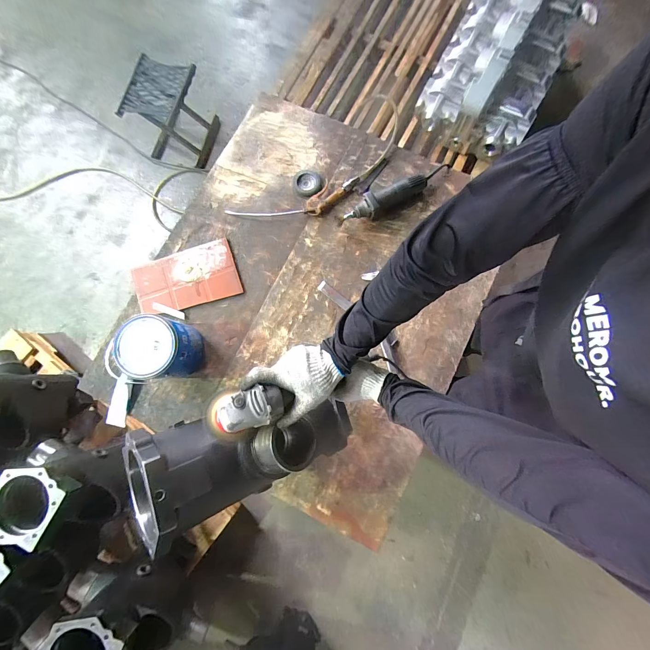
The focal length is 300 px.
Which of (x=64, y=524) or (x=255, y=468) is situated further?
(x=64, y=524)

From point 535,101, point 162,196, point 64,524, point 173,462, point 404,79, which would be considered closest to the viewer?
point 173,462

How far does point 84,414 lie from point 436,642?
1661mm

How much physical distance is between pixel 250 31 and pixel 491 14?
53.99 inches

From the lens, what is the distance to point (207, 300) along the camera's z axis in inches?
34.71

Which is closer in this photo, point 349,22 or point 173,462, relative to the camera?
point 173,462

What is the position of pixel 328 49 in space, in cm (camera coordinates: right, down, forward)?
(1.6, -129.4, 142.7)

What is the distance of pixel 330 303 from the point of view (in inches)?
34.13

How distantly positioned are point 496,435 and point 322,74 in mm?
1714

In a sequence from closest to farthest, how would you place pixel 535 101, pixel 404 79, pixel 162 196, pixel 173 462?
1. pixel 173 462
2. pixel 535 101
3. pixel 404 79
4. pixel 162 196

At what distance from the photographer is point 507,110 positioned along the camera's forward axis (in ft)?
3.733

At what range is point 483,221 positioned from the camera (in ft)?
0.977

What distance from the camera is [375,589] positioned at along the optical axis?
3.913 feet

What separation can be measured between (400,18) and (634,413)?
5.898 feet

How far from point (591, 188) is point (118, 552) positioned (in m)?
1.619

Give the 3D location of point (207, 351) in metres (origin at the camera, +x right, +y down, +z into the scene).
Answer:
(-0.333, 0.076, 0.861)

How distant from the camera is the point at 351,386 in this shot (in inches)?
20.18

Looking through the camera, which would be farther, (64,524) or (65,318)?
(65,318)

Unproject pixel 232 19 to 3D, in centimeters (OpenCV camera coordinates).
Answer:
(-55.8, -184.8, 183.5)

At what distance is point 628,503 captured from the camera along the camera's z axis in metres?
0.230

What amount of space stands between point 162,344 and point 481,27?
5.131 ft

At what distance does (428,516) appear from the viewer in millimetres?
1244

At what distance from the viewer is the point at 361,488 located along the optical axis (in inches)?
31.45
